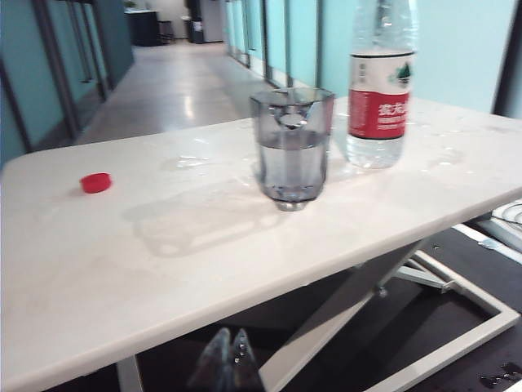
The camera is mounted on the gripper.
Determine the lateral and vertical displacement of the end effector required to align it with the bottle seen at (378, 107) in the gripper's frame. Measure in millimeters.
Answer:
right: 128mm and down: 32mm
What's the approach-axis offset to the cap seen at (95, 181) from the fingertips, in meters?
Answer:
around 0.317m
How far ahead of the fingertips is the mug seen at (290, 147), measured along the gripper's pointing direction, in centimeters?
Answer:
around 25.8cm
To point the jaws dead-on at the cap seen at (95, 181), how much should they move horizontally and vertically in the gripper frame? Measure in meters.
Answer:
left: 0.193m and down: 0.113m
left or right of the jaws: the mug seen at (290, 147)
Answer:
right
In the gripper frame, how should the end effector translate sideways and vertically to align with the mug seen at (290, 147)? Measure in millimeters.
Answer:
right: 28mm and down: 47mm
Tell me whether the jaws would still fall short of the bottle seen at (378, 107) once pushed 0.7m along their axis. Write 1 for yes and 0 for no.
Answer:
0
